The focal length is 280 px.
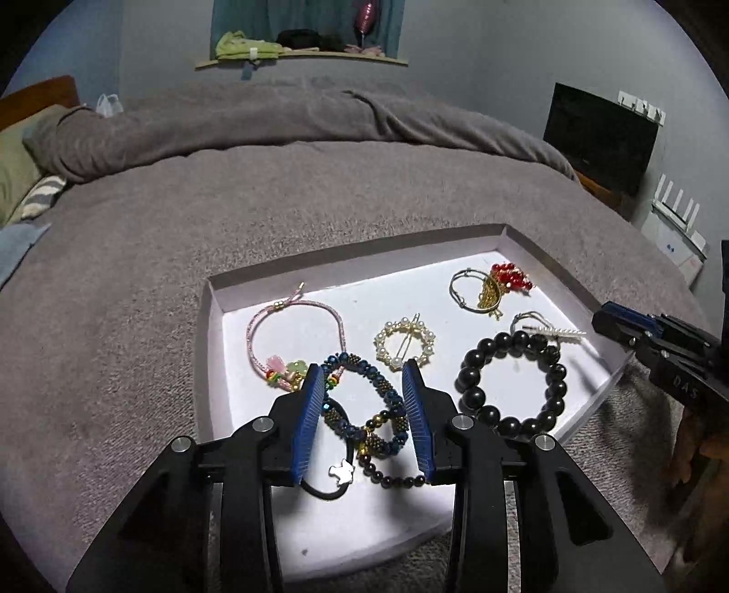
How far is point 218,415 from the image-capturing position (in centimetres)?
12.6

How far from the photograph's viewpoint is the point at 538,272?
0.242 meters

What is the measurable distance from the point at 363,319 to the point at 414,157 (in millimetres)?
454

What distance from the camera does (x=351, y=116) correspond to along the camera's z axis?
0.564 m

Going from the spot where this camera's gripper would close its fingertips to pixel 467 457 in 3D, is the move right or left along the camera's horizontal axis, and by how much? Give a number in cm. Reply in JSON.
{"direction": "right", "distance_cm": 2.8}

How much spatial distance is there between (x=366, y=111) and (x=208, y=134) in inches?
14.97

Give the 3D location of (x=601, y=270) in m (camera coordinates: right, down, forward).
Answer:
(0.327, -0.043, 0.284)

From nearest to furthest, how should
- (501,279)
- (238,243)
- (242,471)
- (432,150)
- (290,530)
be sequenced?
(242,471) < (290,530) < (501,279) < (238,243) < (432,150)

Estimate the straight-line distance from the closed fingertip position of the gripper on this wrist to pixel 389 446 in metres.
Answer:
0.044

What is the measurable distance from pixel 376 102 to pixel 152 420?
730 mm

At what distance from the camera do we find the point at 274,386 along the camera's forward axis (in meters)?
0.159

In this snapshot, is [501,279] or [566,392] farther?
[501,279]

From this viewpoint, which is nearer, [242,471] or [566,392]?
[242,471]

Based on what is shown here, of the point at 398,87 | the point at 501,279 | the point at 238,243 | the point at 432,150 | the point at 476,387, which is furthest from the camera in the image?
the point at 398,87

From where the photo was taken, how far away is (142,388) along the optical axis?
14.1cm

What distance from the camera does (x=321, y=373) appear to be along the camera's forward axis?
0.116m

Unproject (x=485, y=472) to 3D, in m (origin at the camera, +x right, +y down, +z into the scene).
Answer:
(0.030, 0.043, 0.057)

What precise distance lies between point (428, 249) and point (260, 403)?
7.33 inches

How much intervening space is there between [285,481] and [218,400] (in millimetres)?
94

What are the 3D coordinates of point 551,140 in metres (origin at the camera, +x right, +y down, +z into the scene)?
(1.141, -0.978, 1.222)

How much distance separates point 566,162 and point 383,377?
1044 millimetres

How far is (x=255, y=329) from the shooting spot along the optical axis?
190 mm

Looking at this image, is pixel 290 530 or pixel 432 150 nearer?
pixel 290 530

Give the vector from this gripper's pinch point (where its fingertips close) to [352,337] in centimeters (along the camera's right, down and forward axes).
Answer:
(-0.8, -1.0, 6.1)

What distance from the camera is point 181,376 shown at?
15.3 centimetres

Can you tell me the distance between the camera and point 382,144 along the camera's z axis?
1.892 feet

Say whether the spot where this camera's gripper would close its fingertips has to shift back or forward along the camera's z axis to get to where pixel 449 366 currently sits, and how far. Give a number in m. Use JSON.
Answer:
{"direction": "forward", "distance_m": 0.047}
